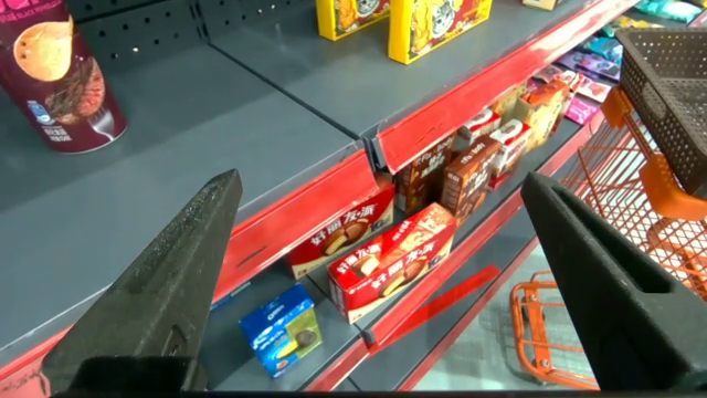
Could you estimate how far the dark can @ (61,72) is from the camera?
~26.3cm
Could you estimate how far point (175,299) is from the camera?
~7.8cm
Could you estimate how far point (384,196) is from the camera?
~68.2cm
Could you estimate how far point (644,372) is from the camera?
~7.4cm
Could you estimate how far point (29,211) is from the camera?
~26.1cm
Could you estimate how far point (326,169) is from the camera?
~28.7cm
